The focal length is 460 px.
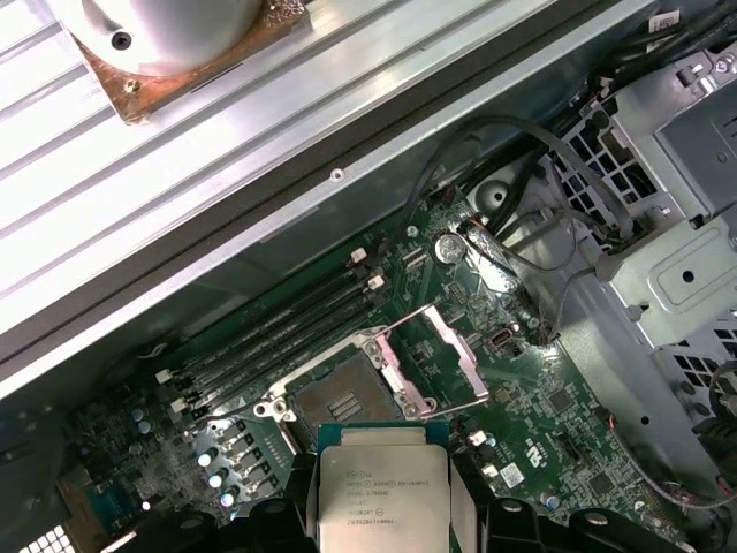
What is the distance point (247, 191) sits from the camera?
0.515ft

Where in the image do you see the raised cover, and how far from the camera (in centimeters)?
(432, 358), 30.0 centimeters

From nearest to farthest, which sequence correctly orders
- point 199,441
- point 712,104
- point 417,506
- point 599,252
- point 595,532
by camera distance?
point 595,532 → point 417,506 → point 712,104 → point 199,441 → point 599,252

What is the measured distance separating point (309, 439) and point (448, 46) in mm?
300

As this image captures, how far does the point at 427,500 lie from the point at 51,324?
13.5cm

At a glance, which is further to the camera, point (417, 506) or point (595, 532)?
point (417, 506)

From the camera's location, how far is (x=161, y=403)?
0.963 ft

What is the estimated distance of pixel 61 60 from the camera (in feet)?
1.105

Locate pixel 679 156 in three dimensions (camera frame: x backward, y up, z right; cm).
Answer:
(-23.1, 6.5, 15.9)

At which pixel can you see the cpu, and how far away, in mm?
[380,490], 141 mm

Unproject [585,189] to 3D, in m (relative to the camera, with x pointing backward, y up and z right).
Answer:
(-0.293, 0.060, 0.140)

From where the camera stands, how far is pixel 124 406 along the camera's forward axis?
0.294 meters

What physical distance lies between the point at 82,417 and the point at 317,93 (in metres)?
0.276

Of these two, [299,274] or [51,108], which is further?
[51,108]

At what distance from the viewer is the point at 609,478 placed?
0.963 feet

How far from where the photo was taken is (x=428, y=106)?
16.1cm

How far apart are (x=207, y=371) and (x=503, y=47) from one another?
24.7 cm

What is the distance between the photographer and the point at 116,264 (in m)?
0.152

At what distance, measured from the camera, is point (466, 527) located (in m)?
0.119
